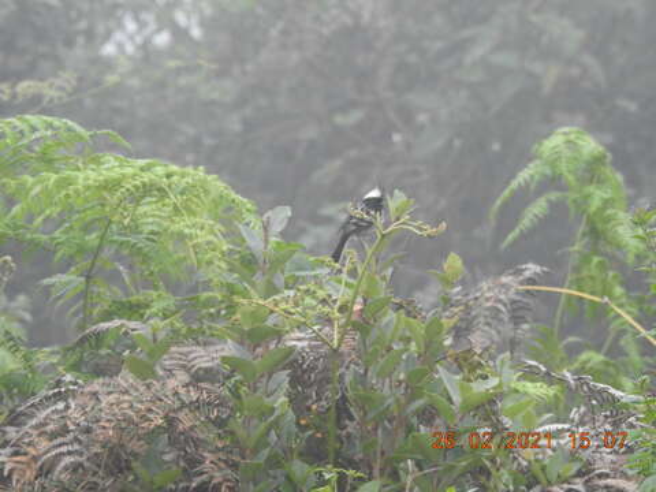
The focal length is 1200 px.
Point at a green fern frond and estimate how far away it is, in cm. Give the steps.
Position in the image: (533, 215)
Endpoints: (502, 246), (562, 192)
Size in pixels = √((562 − 502)² + (246 − 192)²) = 81 px
Physical size ≈ 15.0 cm
Distance from the camera = focal length × physical size ÷ size in pixels = 1200 × 15.0 ÷ 81 = 222.2 cm
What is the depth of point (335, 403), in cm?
151.5
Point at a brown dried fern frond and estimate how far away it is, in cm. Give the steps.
Position in the image: (494, 312)
Endpoints: (453, 350), (545, 268)
Size in pixels = √((545 − 453)² + (350 − 268)²) = 123 px
Physical size ≈ 18.3 cm
Distance from the camera = focal length × physical size ÷ size in pixels = 1200 × 18.3 ÷ 123 = 178.5 cm
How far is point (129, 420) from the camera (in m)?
1.44
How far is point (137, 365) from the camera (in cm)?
148.2
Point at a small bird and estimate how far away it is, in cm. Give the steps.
Position in the image: (360, 219)
Endpoints: (332, 258), (381, 190)
Size in pixels = √((381 − 332)² + (258 − 190)²) = 84 px
Physical size ≈ 11.5 cm
Distance from the camera = focal length × physical size ÷ size in pixels = 1200 × 11.5 ÷ 84 = 164.3 cm
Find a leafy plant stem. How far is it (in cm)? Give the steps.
Position in the image: (569, 278)
Endpoints: (555, 335), (584, 216)
Size in pixels = √((584 − 555)² + (335 − 216)²) = 122 px
Physical size ≈ 21.1 cm
Distance from the camera = focal length × physical size ÷ size in pixels = 1200 × 21.1 ÷ 122 = 207.5 cm
